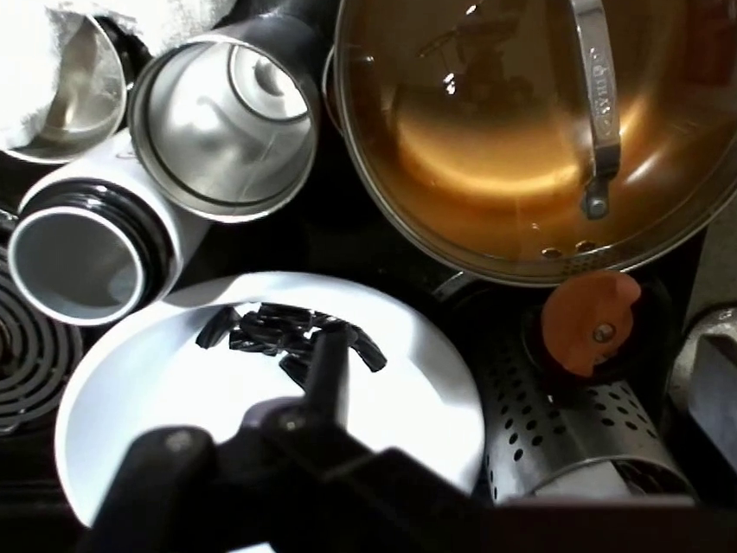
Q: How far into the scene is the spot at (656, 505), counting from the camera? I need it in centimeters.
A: 9.3 centimeters
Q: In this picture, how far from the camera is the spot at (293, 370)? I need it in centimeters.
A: 54.2 centimeters
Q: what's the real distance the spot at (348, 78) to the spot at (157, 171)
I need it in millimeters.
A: 103 millimeters
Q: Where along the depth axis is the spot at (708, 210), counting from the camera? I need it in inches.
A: 13.2 inches
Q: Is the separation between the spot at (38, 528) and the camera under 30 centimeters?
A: no
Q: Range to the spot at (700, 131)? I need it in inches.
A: 14.1 inches
